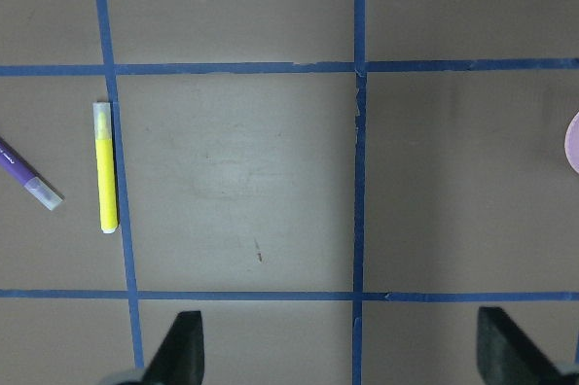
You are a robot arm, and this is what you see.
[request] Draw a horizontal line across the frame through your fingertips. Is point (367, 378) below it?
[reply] yes
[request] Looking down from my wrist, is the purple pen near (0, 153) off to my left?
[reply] yes
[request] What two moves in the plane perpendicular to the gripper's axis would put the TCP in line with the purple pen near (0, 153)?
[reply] left 0.316 m; up 0.029 m
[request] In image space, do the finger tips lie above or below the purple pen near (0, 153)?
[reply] below
